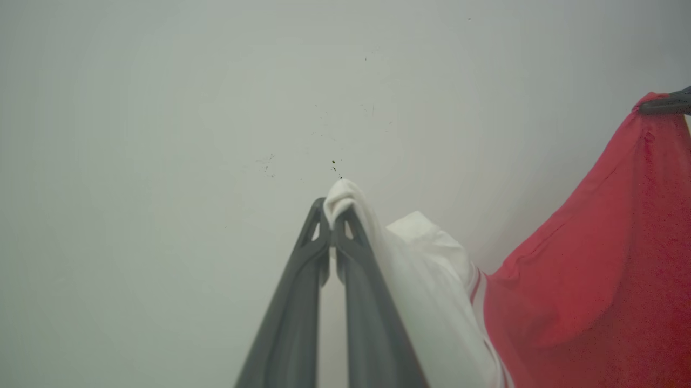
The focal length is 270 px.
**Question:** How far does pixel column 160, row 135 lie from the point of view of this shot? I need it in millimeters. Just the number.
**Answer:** 354

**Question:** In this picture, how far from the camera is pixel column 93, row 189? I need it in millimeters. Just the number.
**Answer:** 339

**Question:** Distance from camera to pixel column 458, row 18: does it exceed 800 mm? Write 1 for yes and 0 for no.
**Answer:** 0

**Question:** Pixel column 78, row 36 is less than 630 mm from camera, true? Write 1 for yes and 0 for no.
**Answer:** 1

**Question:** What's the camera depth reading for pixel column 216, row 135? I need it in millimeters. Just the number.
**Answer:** 367

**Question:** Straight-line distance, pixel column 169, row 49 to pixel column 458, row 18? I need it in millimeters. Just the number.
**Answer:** 432

